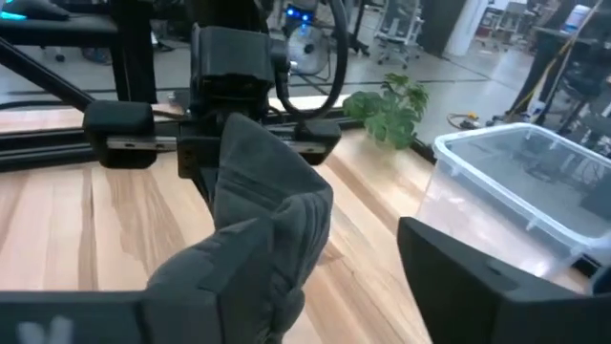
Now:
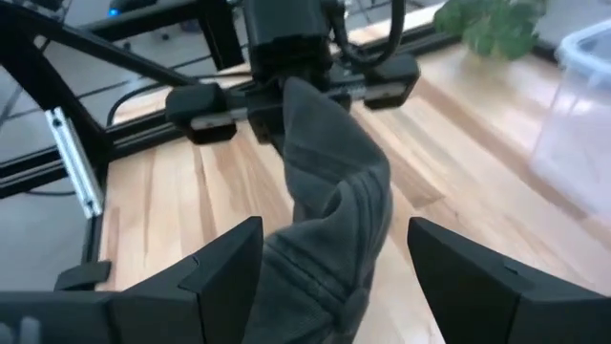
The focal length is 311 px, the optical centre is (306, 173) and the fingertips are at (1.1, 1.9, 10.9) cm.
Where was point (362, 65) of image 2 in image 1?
[298, 115]
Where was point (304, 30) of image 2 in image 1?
[255, 73]
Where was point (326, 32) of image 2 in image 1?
[272, 80]
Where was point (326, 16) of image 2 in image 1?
[274, 69]
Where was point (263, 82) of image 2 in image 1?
[199, 116]
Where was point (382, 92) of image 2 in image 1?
[306, 148]
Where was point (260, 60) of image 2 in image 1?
[203, 92]
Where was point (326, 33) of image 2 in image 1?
[271, 82]
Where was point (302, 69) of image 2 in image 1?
[241, 109]
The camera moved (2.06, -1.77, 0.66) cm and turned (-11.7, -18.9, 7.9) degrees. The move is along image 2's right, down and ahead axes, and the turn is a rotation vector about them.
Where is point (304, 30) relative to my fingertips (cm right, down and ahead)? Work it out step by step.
In image 1: (255, 73)
Lens distortion: small
With the camera's turn undone = (255, 73) rotated by (11.7, 18.9, -7.9) degrees = (339, -1)
Shift in x = 339 − 304 = 35 px
Pixels from centre = 339 − 306 = 33 px
Depth = (focal length × move right − pixels from centre × move ahead) / shift = (311 × 2.06 − 33 × 0.66) / 35 = (640.66 − 21.78) / 35 = 618.88 / 35 = 17.7 cm
Right of the camera = (x − centre x) × depth / focal length = (304 − 306) × 17.7 / 311 = -0.1 cm
Down from the camera = (y − centre y) × depth / focal length = (30 − 173) × 17.7 / 311 = -8.1 cm
Offset = (right, down, depth) − fingertips = (-0.1, -8.1, 17.7) − (1.1, 1.9, 10.9) = (-1.2, -10.0, 6.8) cm
If I closed now, would that point be between the fingertips? no
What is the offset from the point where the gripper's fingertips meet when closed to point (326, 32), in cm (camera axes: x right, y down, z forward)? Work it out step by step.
In image 1: (272, 80)
Lens distortion: small
With the camera's turn undone = (272, 80) rotated by (11.7, 18.9, -7.9) degrees = (359, 2)
Shift in x = 359 − 326 = 33 px
Pixels from centre = 359 − 306 = 53 px
Depth = (focal length × move right − pixels from centre × move ahead) / shift = (311 × 2.06 − 53 × 0.66) / 33 = (640.66 − 34.98) / 33 = 605.68 / 33 = 18.4 cm
Right of the camera = (x − centre x) × depth / focal length = (326 − 306) × 18.4 / 311 = 1.2 cm
Down from the camera = (y − centre y) × depth / focal length = (32 − 173) × 18.4 / 311 = -8.3 cm
Offset = (right, down, depth) − fingertips = (1.2, -8.3, 18.4) − (1.1, 1.9, 10.9) = (0.1, -10.2, 7.5) cm
If I closed now, would that point be between the fingertips? no
